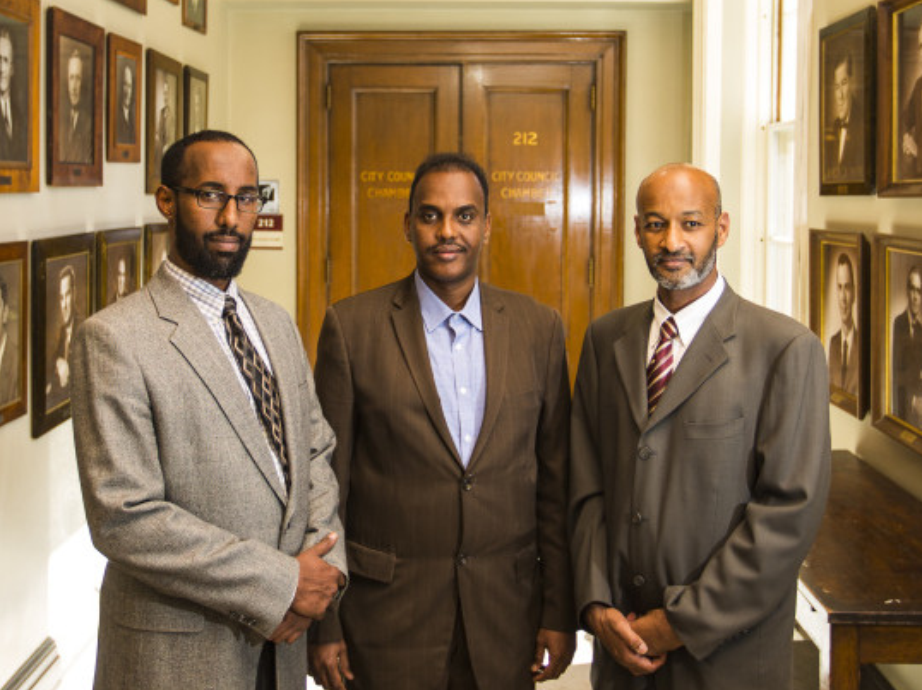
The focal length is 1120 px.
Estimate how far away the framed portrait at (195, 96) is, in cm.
482.4
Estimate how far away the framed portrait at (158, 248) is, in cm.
423.4
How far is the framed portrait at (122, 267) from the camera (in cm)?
377.7
